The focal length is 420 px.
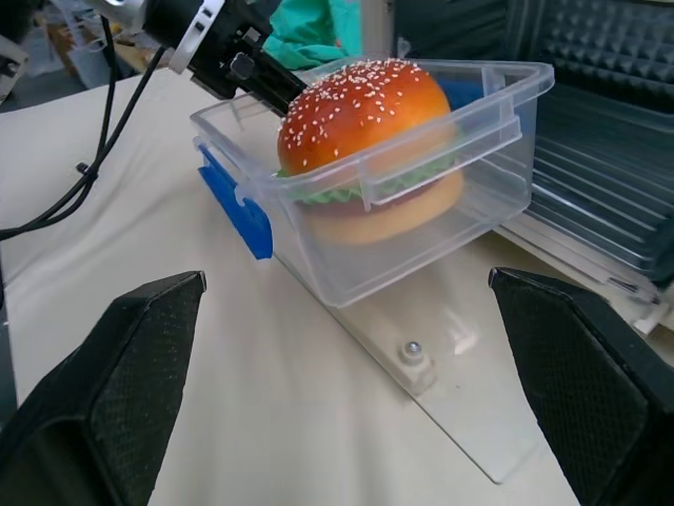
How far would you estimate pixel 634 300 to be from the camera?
223 mm

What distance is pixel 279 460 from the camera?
0.691 ft

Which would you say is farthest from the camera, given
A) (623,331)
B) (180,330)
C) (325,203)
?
(325,203)

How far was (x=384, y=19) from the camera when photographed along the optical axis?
0.969 feet

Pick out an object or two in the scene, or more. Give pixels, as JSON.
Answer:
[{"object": "wire rack", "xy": [600, 200]}]

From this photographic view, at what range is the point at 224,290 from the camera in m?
0.301

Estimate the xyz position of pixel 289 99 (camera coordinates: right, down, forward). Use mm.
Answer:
(-27, -100, 274)

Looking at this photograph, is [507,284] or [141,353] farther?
[507,284]

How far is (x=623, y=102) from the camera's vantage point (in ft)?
1.170

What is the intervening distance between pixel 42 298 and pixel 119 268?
0.060m

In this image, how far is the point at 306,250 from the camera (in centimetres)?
18.4

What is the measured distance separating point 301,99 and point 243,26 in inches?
2.82

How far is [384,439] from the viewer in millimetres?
212

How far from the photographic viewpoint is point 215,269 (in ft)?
1.048

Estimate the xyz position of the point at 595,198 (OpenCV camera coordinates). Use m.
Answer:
(0.176, -0.034, 0.273)

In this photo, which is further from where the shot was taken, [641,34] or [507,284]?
[641,34]

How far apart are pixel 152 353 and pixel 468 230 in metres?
0.181

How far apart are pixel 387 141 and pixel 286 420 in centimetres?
15.6
